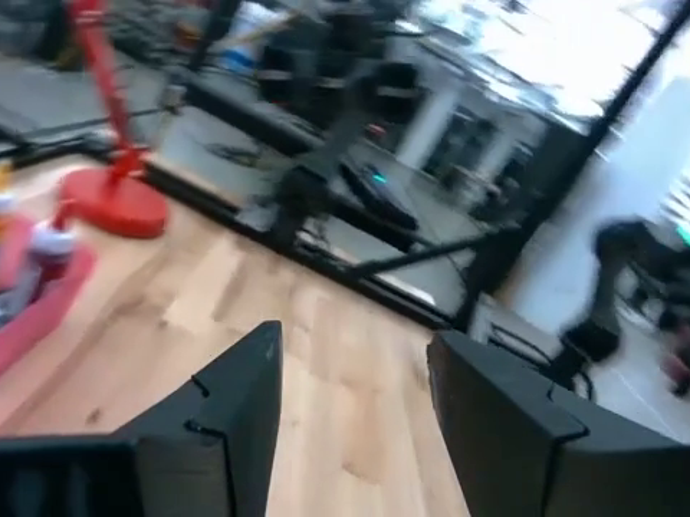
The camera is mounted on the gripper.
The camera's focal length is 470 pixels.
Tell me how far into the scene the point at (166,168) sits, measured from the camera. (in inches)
25.2 inches
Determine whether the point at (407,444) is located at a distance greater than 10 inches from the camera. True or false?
true
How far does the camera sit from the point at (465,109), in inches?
122.4 inches
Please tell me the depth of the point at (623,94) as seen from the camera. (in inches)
24.4 inches
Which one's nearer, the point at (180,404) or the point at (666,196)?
the point at (180,404)
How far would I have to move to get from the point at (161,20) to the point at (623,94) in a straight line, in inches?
108.8 inches
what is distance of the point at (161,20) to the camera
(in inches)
104.9 inches
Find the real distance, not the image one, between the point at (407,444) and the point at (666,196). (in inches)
106.8 inches
